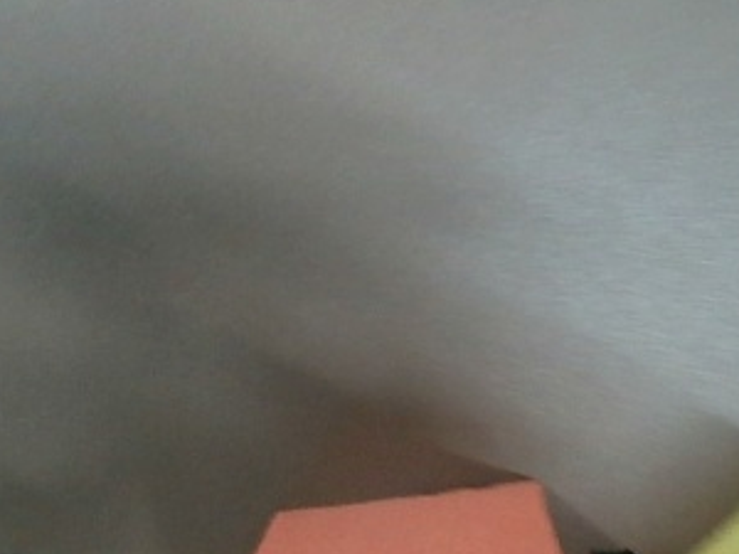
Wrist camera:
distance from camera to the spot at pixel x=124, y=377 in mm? 224
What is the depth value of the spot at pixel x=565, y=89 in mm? 213
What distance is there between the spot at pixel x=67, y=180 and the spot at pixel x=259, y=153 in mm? 46
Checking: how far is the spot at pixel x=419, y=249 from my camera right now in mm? 217
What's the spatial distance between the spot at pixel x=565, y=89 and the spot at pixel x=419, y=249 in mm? 49
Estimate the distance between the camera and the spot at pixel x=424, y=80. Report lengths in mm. 215
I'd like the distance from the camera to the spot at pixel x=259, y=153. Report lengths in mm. 219
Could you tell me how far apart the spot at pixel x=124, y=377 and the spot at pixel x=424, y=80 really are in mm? 98
